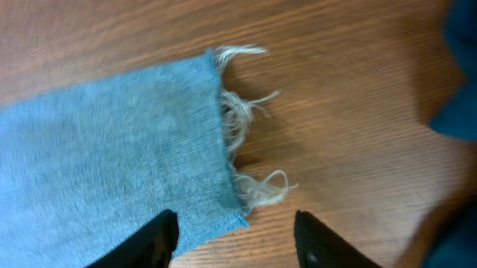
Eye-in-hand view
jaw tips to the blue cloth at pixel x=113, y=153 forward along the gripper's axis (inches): 2.7
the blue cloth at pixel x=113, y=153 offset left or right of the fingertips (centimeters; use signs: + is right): -8.2
